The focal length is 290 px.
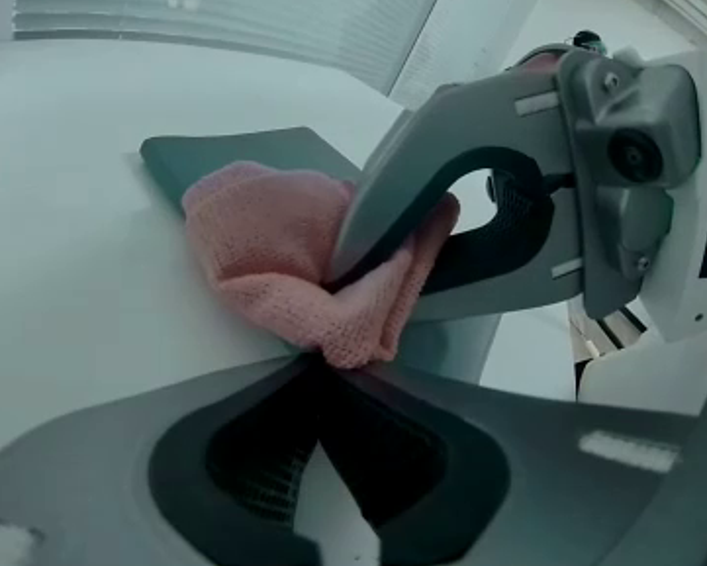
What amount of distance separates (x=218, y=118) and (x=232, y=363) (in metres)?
0.220

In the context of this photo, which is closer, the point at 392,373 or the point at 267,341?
the point at 392,373

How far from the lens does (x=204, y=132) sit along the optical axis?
0.198 meters

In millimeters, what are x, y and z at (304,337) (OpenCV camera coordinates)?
(-16, 18, 98)

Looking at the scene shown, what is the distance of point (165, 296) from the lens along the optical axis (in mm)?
114

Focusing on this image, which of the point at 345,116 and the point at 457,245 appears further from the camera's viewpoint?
the point at 345,116

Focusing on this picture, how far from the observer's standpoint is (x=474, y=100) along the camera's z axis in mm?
83

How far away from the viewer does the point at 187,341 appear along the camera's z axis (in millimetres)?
110

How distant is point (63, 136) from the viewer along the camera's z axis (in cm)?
12.0

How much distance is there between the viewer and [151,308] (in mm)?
108

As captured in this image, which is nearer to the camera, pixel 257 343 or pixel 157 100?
pixel 257 343

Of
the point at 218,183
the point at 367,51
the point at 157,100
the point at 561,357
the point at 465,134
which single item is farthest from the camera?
the point at 367,51

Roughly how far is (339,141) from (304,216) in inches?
9.12

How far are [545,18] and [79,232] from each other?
371.2 centimetres

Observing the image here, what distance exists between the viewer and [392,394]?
0.086 m

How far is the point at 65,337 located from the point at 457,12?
4.725 ft

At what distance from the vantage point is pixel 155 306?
0.359 feet

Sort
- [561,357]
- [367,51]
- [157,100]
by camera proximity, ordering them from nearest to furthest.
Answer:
[157,100]
[561,357]
[367,51]

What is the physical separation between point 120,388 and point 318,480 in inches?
3.11

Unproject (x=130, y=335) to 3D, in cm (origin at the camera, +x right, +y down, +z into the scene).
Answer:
(-8.5, 2.5, 9.8)

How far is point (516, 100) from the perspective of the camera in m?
0.081

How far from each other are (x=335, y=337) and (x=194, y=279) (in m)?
0.076

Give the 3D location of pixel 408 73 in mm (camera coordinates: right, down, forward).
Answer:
(228, -757, 918)
